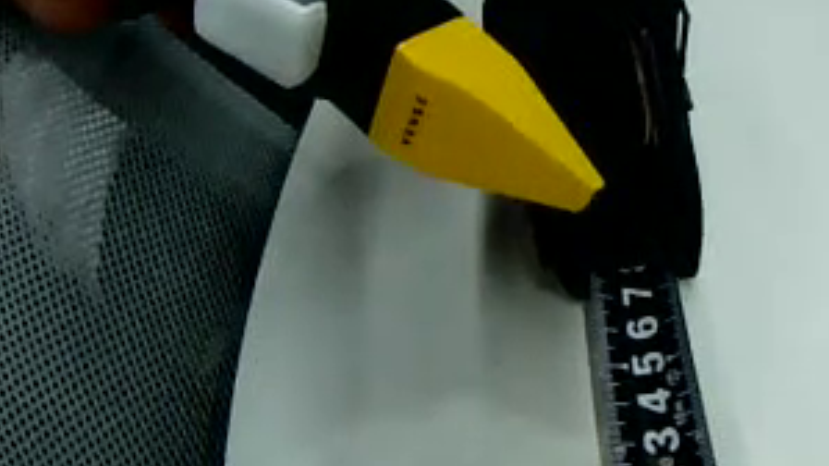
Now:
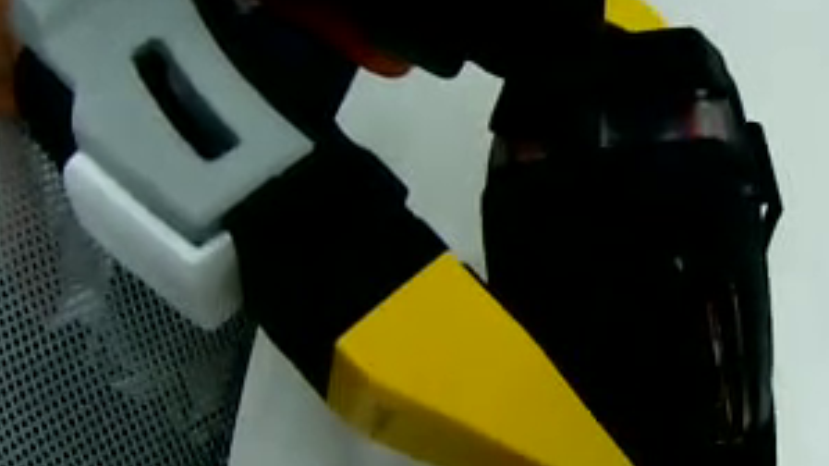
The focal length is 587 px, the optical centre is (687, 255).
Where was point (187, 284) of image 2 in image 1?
[293, 28]
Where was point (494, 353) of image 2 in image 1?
[494, 67]
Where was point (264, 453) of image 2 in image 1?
[278, 316]
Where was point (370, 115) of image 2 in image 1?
hidden
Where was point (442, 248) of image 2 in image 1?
[461, 14]
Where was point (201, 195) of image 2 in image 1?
out of view
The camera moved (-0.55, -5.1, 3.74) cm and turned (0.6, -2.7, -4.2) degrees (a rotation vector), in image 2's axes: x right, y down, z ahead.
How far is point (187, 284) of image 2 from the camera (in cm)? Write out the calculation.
Same point in image 1: (293, 28)
Lens distortion: too large to triangulate
Depth by eye ≈ 5.4 cm
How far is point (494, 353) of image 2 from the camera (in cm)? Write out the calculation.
Same point in image 1: (494, 67)
Lens distortion: too large to triangulate
Depth by eye ≈ 7.2 cm
